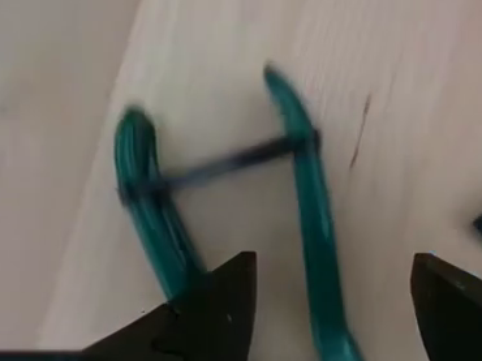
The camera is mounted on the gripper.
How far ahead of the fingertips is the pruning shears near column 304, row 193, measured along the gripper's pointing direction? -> Approximately 17 mm.
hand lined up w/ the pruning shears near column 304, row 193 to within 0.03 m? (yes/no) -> yes
